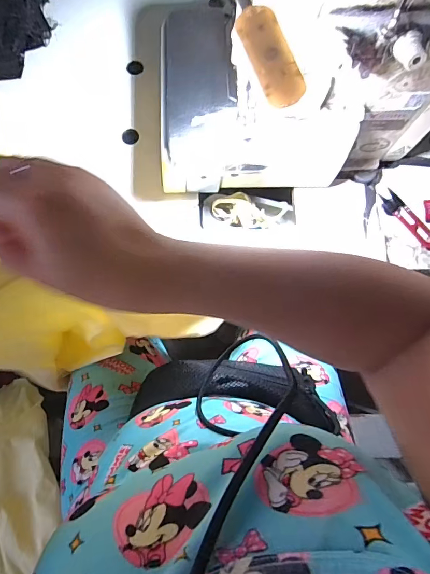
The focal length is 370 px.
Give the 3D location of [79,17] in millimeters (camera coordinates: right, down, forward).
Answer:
(-213, -412, 559)

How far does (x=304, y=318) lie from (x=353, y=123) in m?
0.284

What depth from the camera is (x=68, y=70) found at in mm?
540

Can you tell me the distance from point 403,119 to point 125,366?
1.554 feet

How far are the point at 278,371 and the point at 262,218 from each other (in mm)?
221

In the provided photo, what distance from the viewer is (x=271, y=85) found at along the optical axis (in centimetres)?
28.6

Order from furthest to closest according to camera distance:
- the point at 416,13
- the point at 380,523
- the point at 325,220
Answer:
the point at 325,220
the point at 416,13
the point at 380,523

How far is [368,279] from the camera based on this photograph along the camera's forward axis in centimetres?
26.6

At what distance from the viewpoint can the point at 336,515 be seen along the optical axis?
19.8cm

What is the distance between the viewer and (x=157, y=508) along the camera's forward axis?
0.233 meters

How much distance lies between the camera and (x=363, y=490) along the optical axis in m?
0.209

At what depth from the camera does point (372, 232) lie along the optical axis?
1.682 ft

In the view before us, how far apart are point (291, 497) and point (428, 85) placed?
0.421 m

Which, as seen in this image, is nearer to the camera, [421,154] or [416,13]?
[416,13]

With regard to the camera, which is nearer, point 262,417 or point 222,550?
point 222,550

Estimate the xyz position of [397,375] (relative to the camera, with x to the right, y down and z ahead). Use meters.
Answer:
(0.110, 0.056, 0.240)

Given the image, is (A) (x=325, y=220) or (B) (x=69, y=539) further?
(A) (x=325, y=220)

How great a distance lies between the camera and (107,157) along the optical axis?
0.497 metres

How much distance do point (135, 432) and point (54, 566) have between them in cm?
17.3

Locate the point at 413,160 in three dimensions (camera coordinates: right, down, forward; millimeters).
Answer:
(269, -172, 555)

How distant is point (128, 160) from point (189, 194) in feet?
0.326

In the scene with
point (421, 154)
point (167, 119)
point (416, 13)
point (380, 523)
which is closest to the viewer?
point (380, 523)

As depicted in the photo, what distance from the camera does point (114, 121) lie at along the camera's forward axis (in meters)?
0.518
